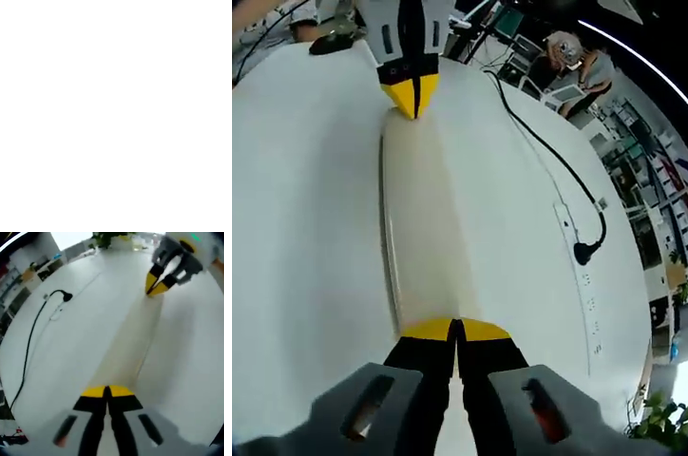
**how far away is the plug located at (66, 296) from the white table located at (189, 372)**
~37.6 centimetres.

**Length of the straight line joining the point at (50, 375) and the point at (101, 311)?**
~19.2 centimetres.

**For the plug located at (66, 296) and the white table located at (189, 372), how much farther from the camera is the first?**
~13.4 centimetres.

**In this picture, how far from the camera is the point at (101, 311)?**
~22.3 centimetres.

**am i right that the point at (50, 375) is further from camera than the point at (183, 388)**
Yes.

